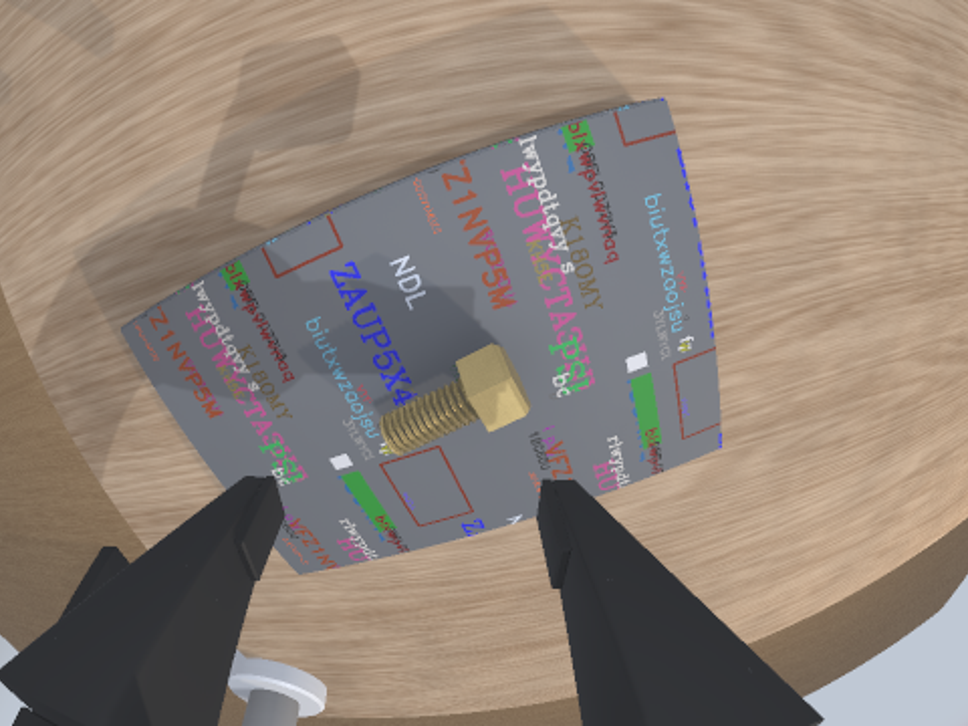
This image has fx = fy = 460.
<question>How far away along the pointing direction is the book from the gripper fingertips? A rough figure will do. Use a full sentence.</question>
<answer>Projected onto the approach axis, the distance from the fingertips to the book comes to 7 cm.</answer>
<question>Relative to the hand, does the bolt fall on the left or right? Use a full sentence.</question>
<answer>In this image, the bolt sits on the gripper's right.</answer>
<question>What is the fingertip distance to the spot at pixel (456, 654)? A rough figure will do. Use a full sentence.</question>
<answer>The spot at pixel (456, 654) sits 27 cm from the gripper's fingertips.</answer>
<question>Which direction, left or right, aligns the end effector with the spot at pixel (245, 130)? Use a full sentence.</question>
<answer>Measured against the claw, the spot at pixel (245, 130) lies left.</answer>
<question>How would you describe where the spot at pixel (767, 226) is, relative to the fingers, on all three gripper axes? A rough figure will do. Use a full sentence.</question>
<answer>Reaching the spot at pixel (767, 226) means the fingers travel 15 cm to the right, 5 cm up and 9 cm forward.</answer>
